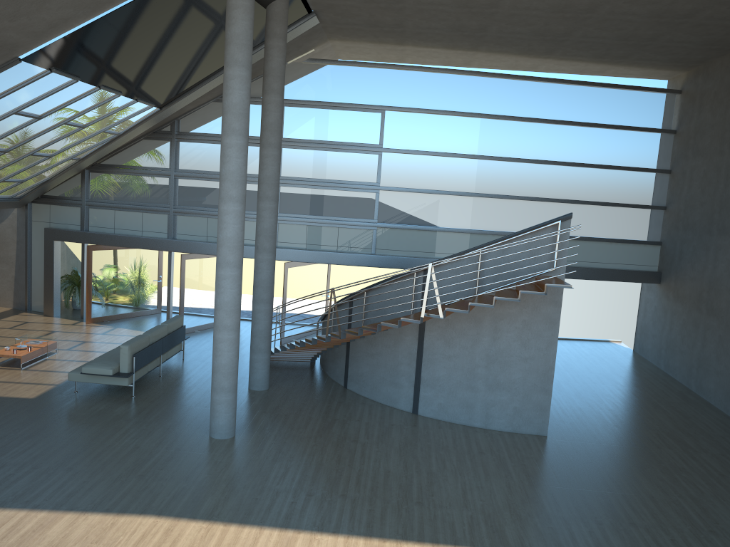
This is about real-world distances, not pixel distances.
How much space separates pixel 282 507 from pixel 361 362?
4468 mm

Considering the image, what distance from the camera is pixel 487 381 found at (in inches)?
407

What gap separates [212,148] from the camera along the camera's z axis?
15.2 meters

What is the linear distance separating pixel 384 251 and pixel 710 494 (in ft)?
28.4

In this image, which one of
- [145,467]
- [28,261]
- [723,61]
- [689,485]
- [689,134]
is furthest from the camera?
[28,261]

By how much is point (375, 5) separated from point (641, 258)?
9217 millimetres

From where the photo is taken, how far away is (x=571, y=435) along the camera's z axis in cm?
1042

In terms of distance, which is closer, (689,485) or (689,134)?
(689,485)

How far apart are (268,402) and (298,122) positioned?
7009 mm

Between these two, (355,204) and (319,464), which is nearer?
(319,464)

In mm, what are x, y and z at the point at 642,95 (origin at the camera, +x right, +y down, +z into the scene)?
(6742, -4318, 15349)

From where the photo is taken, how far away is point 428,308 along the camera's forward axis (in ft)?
34.9

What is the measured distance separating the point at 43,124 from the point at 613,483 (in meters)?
11.3

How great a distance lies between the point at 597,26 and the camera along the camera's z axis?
1189 centimetres

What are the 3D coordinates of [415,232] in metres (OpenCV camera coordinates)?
(1.21, -0.99, 15.23)

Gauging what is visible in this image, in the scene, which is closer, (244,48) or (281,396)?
(244,48)

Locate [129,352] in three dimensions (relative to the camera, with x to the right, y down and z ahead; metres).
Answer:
(-3.97, 1.33, 10.65)

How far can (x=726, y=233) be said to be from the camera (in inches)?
500

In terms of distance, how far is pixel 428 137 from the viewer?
14.9 m

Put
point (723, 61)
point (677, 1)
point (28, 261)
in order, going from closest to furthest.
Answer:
point (677, 1) → point (723, 61) → point (28, 261)

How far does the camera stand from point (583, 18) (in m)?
11.5

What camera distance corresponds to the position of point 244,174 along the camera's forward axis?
350 inches

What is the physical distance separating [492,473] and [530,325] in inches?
99.7
